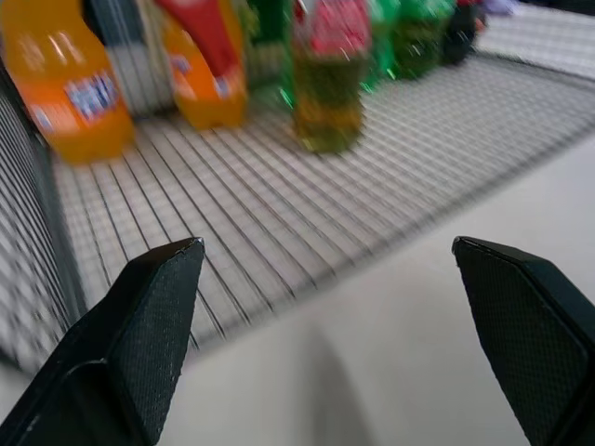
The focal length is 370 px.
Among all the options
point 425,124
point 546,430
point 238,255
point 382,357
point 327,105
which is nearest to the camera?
point 546,430

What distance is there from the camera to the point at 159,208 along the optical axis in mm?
241

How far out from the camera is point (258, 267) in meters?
0.196

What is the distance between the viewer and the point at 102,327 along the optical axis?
61 mm

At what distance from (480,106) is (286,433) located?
335 mm

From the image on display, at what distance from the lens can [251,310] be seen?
0.174 metres

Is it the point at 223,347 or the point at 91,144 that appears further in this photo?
the point at 91,144

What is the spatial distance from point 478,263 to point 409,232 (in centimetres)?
12.4

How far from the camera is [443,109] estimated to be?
13.54 inches

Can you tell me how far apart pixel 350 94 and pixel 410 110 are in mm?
118

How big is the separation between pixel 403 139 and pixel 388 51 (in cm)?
12.1

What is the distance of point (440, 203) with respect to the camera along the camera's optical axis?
0.762 ft

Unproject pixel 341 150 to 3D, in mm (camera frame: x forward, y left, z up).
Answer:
(278, -33, 55)

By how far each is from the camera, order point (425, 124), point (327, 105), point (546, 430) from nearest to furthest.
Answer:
point (546, 430) → point (327, 105) → point (425, 124)

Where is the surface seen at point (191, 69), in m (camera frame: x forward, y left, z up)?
(0.277, 0.081, 0.118)

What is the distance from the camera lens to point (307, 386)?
5.68 inches

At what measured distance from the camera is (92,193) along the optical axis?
25.6 cm

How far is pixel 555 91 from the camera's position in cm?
35.9

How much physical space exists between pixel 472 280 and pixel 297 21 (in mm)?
208

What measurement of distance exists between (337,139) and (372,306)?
0.466 feet

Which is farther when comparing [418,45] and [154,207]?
[418,45]

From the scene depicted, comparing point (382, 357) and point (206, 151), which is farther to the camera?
point (206, 151)

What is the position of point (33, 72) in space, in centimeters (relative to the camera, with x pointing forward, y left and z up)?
(22.9, 16.7, 9.6)
